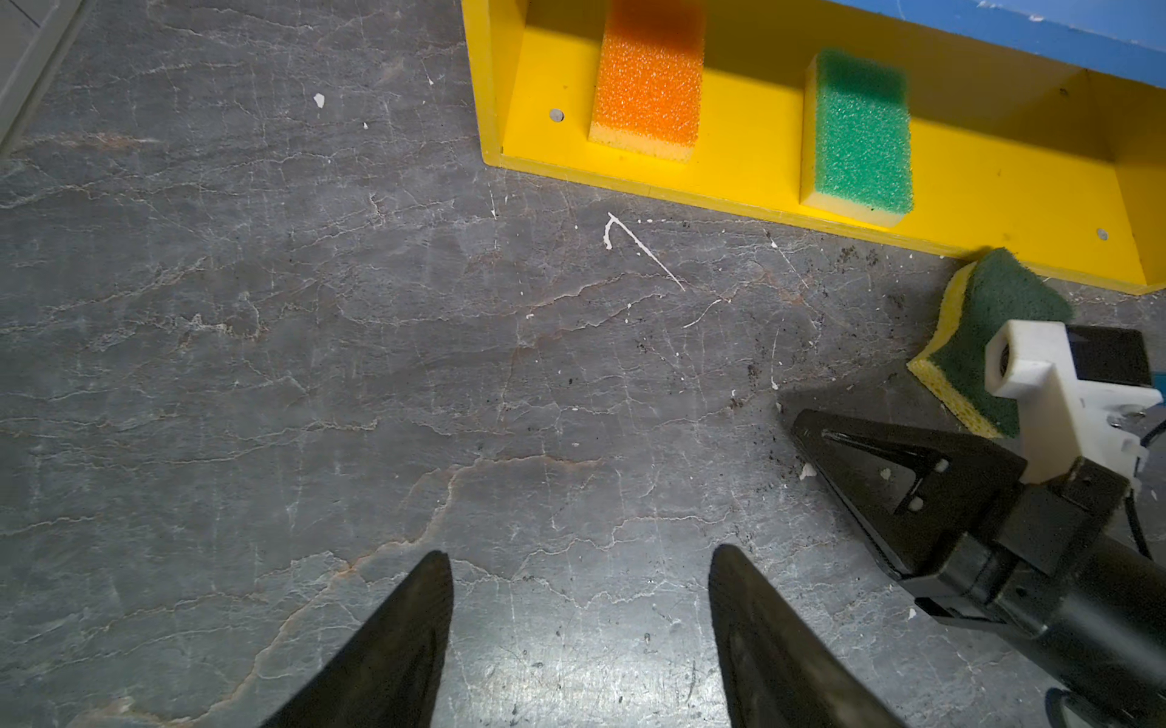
Is the bright green sponge at (861, 132) thinner than 6 cm in width?
=> Nope
Imagine someone sliding the bright green sponge at (861, 132) over to the orange sponge at (650, 68). Right or left, in the image?
=> Left
